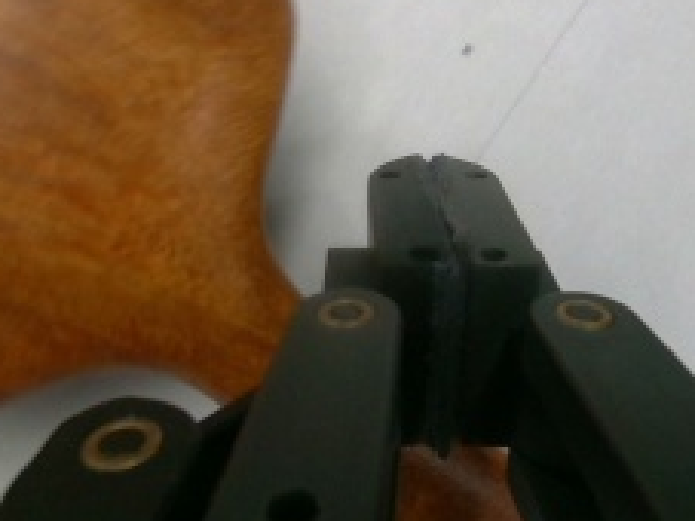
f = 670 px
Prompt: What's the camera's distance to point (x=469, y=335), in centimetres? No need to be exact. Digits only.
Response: 9

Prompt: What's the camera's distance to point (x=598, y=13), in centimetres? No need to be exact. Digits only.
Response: 13

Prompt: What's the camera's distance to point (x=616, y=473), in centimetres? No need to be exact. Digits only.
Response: 6

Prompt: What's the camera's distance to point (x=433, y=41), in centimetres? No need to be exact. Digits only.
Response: 12

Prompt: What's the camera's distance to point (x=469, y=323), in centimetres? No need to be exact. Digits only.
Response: 9

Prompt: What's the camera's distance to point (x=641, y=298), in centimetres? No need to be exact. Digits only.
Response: 12

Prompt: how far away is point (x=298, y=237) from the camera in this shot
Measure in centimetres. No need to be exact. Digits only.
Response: 12

